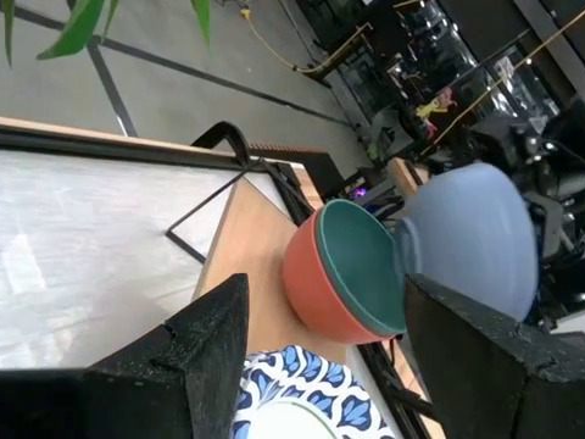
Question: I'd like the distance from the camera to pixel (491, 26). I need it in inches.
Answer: 159.6 in.

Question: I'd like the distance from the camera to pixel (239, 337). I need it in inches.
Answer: 3.6 in.

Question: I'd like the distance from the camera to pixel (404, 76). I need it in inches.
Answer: 171.3 in.

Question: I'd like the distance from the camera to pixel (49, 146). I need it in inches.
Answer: 18.1 in.

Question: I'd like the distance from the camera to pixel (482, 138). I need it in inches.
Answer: 16.1 in.

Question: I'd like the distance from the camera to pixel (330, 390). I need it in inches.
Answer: 12.4 in.

